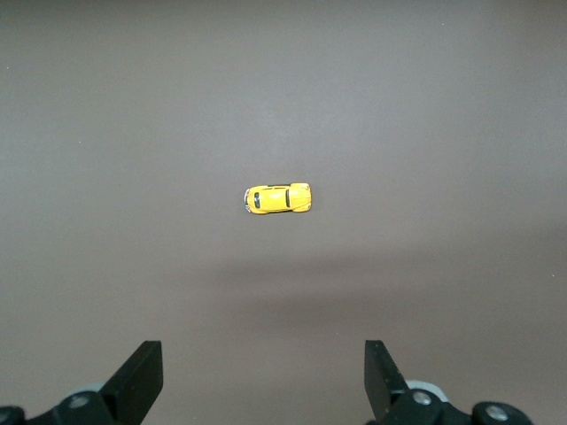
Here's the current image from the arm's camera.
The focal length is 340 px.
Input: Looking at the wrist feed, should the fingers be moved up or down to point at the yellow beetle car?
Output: up
